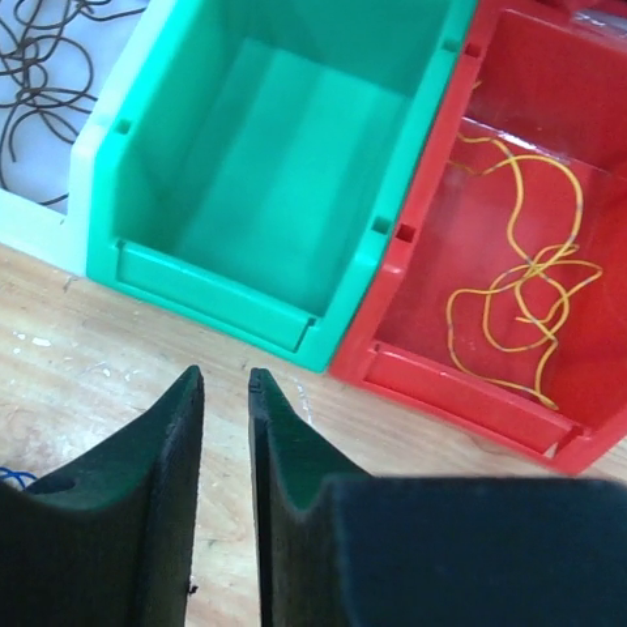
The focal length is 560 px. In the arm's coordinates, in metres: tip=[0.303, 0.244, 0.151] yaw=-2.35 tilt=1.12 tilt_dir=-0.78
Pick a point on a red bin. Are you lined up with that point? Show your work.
Red bin: pixel (568, 92)
Where the gripper would land if lowered vertically: (239, 417)
Offset right in the image: about 0.159 m
Offset up in the image: about 0.150 m
Image right, in the arm's axes = (cos(yaw), sin(yaw)) = (cos(-2.35), sin(-2.35)) = (-0.703, -0.711)
Image up, in the arm's axes = (-sin(yaw), cos(yaw)) = (0.711, -0.703)
Move = offset right * image right + offset up * image up = 0.159 * (-0.703, -0.711) + 0.150 * (0.711, -0.703) = (-0.005, -0.218) m
Goal = tip + move = (0.303, 0.244) + (-0.005, -0.218) = (0.298, 0.026) m
Distance to move = sqrt((-0.005)^2 + (-0.218)^2) = 0.218 m
Lined up (within 0.02 m)? 0.218 >= 0.02, so no
